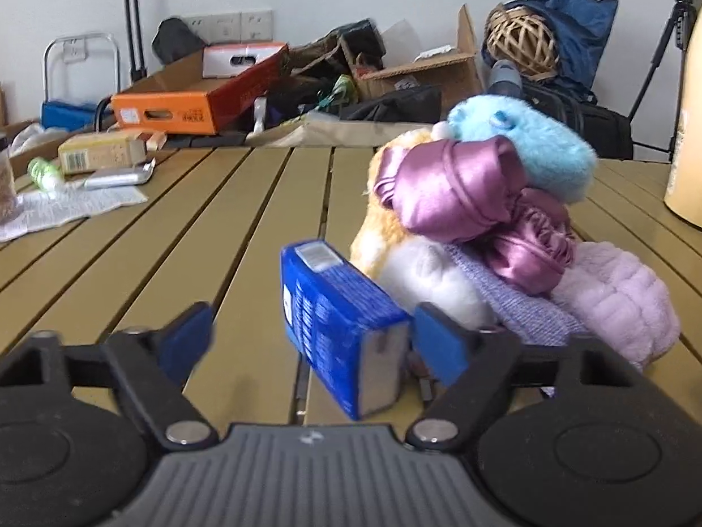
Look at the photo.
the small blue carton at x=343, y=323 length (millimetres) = 83
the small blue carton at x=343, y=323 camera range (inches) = 6.0
